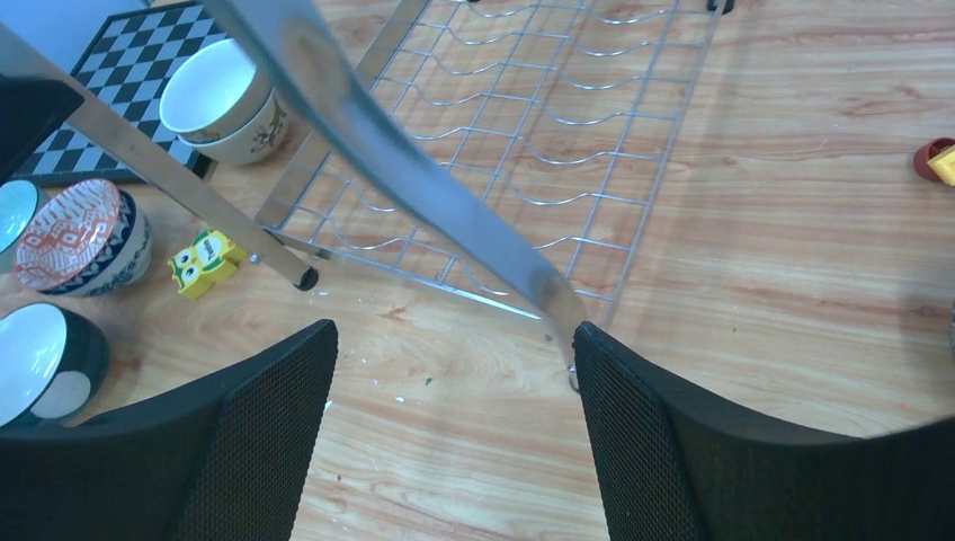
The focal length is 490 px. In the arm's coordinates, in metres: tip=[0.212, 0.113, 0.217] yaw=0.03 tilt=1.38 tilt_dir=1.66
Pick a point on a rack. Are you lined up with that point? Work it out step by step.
Rack: pixel (535, 89)
Spot straight below the gripper: (548, 442)
Error right in the picture ≈ 0.012 m (measured parallel to the ground, though from here the point appears left of the landing spot)
Error up in the picture ≈ 0.323 m
Picture right, in the arm's axes = (cos(yaw), sin(yaw)) = (cos(0.03), sin(0.03)) = (1.000, 0.030)
Picture up, in the arm's axes = (-sin(yaw), cos(yaw)) = (-0.030, 1.000)
Move = error right * picture right + error up * picture up = 0.012 * (1.000, 0.030) + 0.323 * (-0.030, 1.000) = (0.002, 0.323) m
Target = tip + move = (0.212, 0.113) + (0.002, 0.323) = (0.214, 0.436) m
Length of the move = sqrt(0.002^2 + 0.323^2) = 0.323 m
Lined up (within 0.02 m)? 0.323 >= 0.02, so no
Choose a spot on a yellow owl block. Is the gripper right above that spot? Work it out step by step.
Yellow owl block: pixel (204, 264)
Spot straight below the gripper: (548, 442)
Error right in the picture ≈ -0.310 m
Error up in the picture ≈ 0.167 m
Picture right, in the arm's axes = (cos(yaw), sin(yaw)) = (cos(0.03), sin(0.03)) = (1.000, 0.030)
Picture up, in the arm's axes = (-sin(yaw), cos(yaw)) = (-0.030, 1.000)
Move = error right * picture right + error up * picture up = -0.310 * (1.000, 0.030) + 0.167 * (-0.030, 1.000) = (-0.315, 0.158) m
Target = tip + move = (0.212, 0.113) + (-0.315, 0.158) = (-0.103, 0.271) m
Length of the move = sqrt((-0.315)^2 + 0.158^2) = 0.352 m
Lined up (within 0.02 m)? 0.352 >= 0.02, so no
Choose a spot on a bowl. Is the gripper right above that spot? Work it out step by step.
Bowl: pixel (54, 349)
Spot straight below the gripper: (548, 442)
Error right in the picture ≈ -0.401 m
Error up in the picture ≈ 0.078 m
Picture right, in the arm's axes = (cos(yaw), sin(yaw)) = (cos(0.03), sin(0.03)) = (1.000, 0.030)
Picture up, in the arm's axes = (-sin(yaw), cos(yaw)) = (-0.030, 1.000)
Move = error right * picture right + error up * picture up = -0.401 * (1.000, 0.030) + 0.078 * (-0.030, 1.000) = (-0.403, 0.066) m
Target = tip + move = (0.212, 0.113) + (-0.403, 0.066) = (-0.191, 0.179) m
Length of the move = sqrt((-0.403)^2 + 0.066^2) = 0.408 m
Lined up (within 0.02 m)? 0.408 >= 0.02, so no
